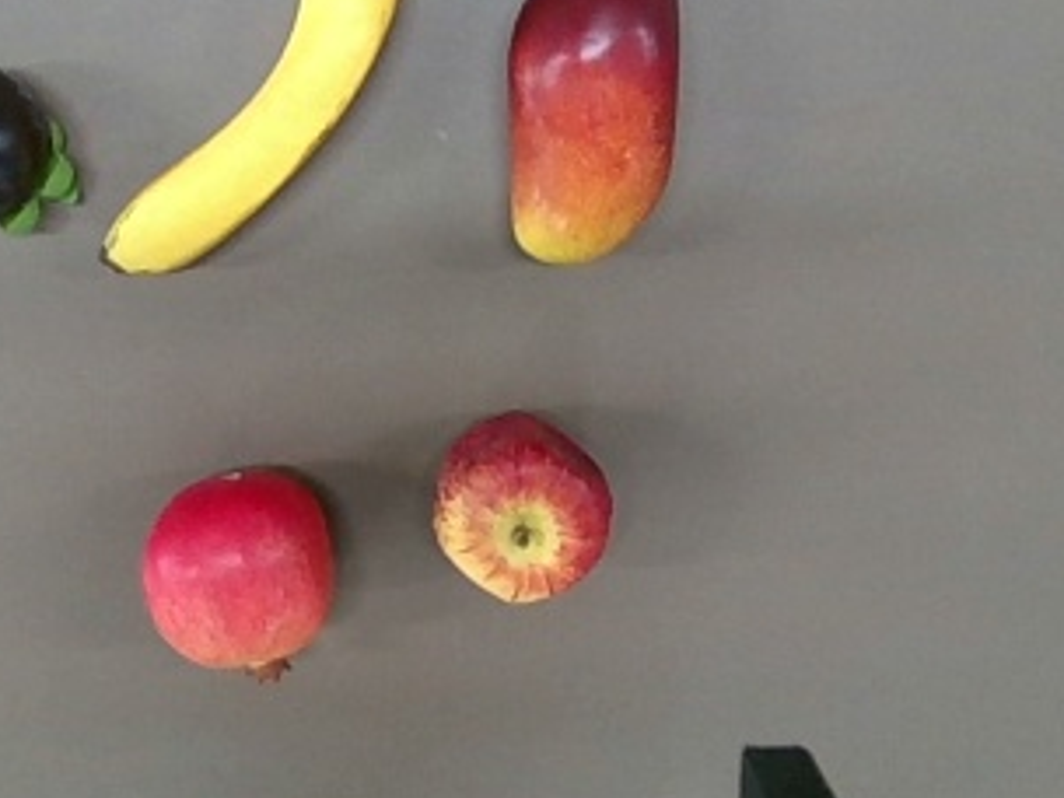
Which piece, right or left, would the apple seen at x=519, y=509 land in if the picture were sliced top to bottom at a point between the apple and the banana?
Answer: Right.
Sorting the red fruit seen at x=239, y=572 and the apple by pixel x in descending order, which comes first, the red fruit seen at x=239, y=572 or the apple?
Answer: The apple.
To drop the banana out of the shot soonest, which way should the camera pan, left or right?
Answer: Right.
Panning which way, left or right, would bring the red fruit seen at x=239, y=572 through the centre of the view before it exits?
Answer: Left.
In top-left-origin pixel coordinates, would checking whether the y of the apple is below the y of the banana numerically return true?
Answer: No.
